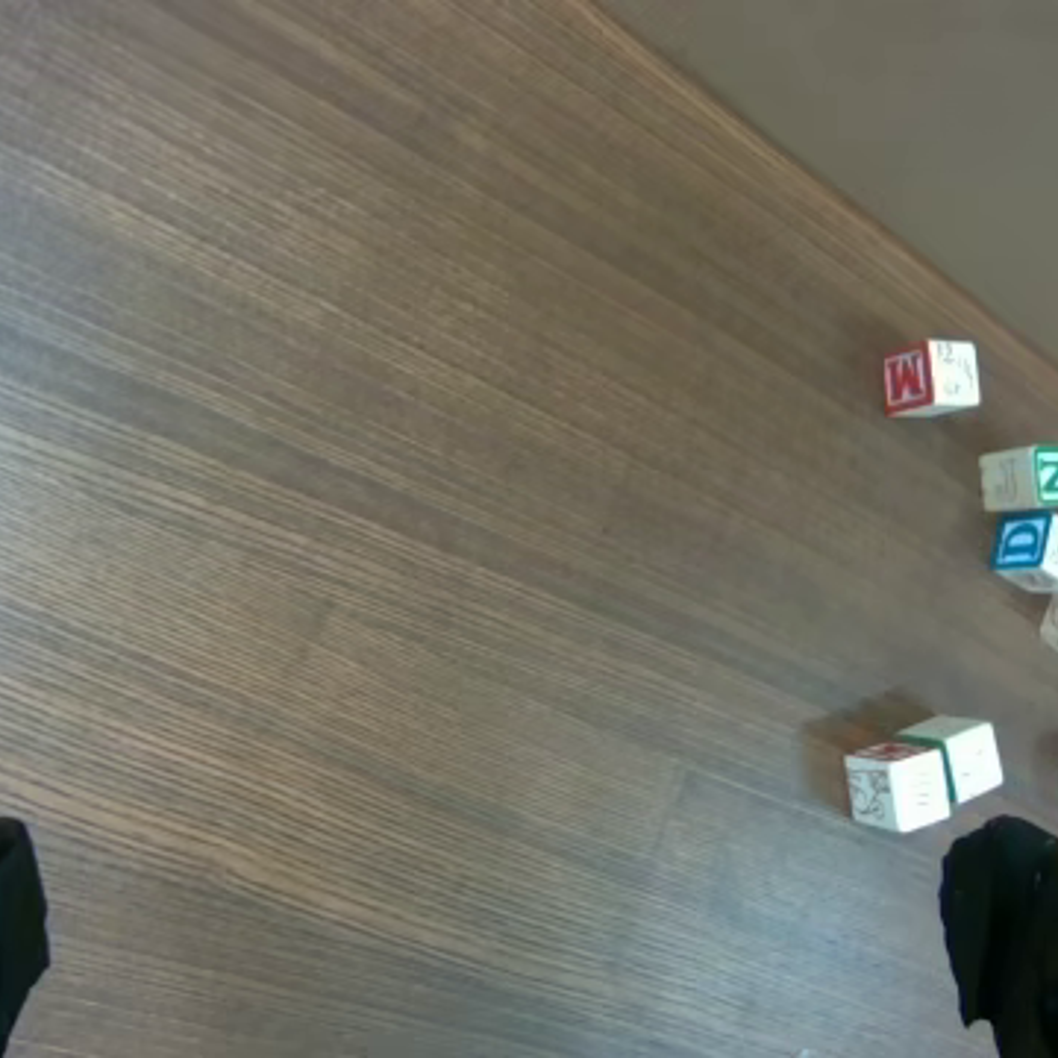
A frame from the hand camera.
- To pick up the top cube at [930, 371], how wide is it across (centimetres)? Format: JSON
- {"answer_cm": 4.0}
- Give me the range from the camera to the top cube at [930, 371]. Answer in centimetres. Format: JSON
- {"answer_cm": 43.5}
